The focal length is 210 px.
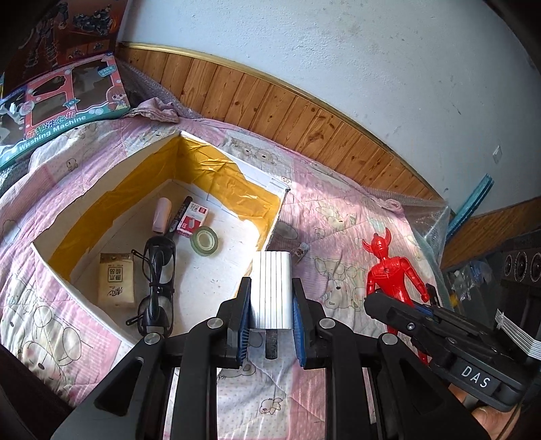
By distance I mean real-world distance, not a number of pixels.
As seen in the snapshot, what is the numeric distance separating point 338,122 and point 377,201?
40.8cm

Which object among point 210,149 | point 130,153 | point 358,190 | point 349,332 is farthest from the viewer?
point 358,190

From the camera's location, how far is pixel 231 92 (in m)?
0.569

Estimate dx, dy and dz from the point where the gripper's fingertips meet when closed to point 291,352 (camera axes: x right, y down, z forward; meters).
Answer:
(0.034, 0.157, 0.152)

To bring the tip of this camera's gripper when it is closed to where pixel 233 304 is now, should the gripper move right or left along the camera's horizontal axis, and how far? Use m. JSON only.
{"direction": "left", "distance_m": 0.018}

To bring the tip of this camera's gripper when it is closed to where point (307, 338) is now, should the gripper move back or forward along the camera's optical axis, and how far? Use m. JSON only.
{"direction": "back", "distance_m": 0.058}

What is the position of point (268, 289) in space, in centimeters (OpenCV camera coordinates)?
(-0.1, 3.0, 10.0)

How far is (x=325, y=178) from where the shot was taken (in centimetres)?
73.6

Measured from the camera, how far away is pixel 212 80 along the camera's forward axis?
532mm

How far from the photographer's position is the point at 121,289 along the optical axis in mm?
209

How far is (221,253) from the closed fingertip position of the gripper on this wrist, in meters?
0.234

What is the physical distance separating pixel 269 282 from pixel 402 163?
0.891 metres

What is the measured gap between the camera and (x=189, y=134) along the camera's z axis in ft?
1.055

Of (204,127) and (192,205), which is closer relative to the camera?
(192,205)

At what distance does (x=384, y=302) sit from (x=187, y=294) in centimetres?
25.7

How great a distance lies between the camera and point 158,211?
30.0cm

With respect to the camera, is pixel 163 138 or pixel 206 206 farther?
pixel 206 206

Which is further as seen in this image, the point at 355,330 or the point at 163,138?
the point at 355,330

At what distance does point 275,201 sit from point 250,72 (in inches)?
18.78

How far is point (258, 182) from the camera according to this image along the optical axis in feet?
1.156

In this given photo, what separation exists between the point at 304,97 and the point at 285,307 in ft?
2.238

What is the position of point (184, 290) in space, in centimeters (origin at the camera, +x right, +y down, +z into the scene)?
(-12.7, 8.9, 27.8)

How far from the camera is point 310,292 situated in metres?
0.381

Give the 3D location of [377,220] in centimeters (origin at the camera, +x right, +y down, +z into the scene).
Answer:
(41.6, -3.3, 73.1)

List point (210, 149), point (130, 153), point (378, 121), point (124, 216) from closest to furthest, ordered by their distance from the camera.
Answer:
point (124, 216) < point (210, 149) < point (130, 153) < point (378, 121)

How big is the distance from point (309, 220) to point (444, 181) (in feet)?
2.796

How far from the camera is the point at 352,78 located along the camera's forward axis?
51.2 cm
